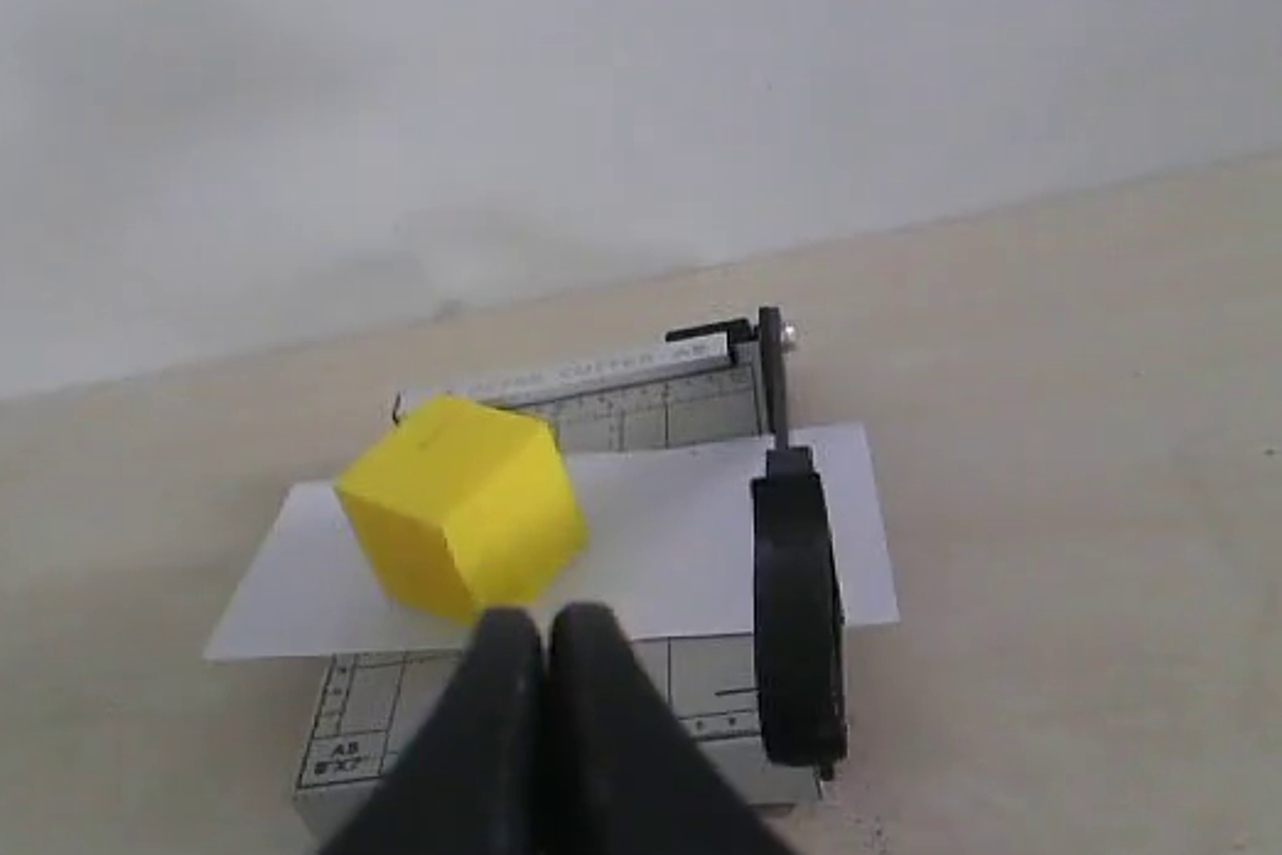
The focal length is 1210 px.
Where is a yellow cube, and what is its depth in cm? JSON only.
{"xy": [465, 517], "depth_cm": 42.5}
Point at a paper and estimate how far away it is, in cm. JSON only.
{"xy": [666, 556], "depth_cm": 46.3}
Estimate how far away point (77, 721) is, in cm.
54.1
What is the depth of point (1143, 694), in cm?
40.3
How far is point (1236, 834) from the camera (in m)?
0.359
